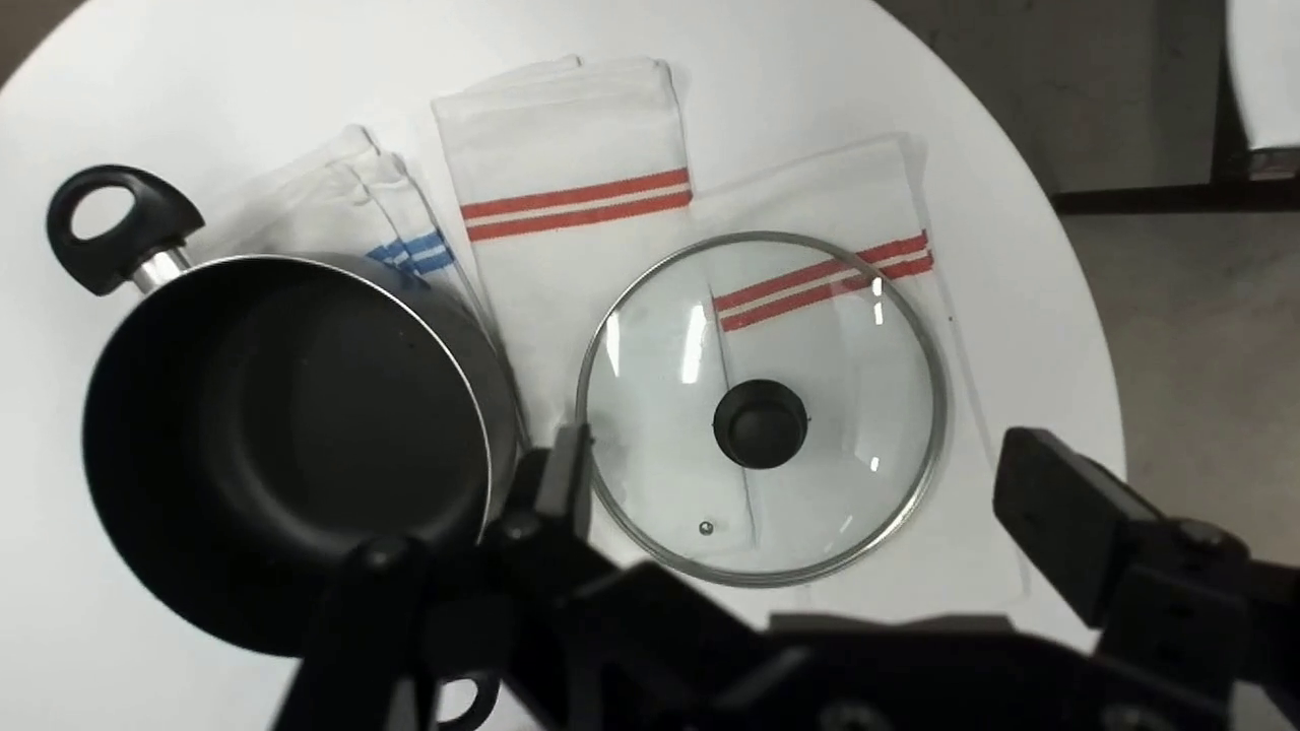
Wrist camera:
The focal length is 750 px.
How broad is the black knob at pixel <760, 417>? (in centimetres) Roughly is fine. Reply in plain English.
A gripper closing on the black knob at pixel <760, 417> needs an opening of about 6cm.
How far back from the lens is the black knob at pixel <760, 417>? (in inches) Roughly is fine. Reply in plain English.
The black knob at pixel <760, 417> lies at roughly 18in from the camera.
